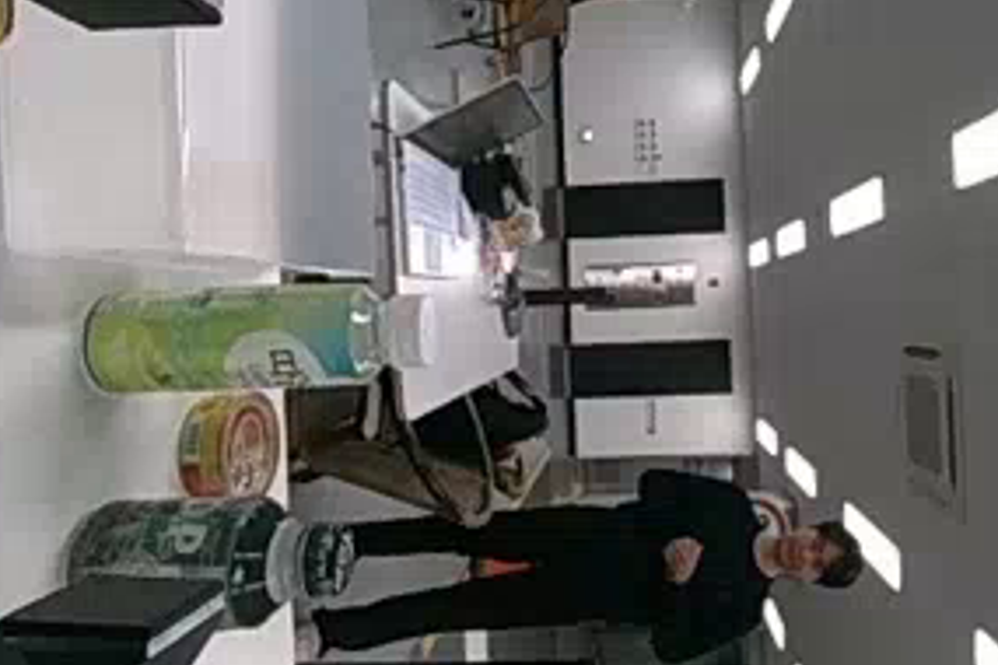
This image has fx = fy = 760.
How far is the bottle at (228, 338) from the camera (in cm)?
39.3
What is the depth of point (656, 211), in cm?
839.3
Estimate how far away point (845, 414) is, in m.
5.850
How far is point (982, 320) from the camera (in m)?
3.509
